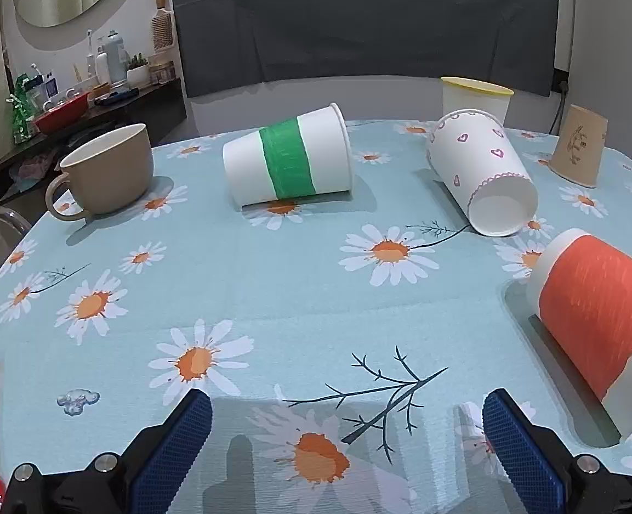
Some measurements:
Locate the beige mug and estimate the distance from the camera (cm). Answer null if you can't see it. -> (108,171), 26.5cm
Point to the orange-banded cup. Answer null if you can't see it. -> (615,319)
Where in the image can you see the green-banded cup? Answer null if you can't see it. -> (292,163)
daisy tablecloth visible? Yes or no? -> yes
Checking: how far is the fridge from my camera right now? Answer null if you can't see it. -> null
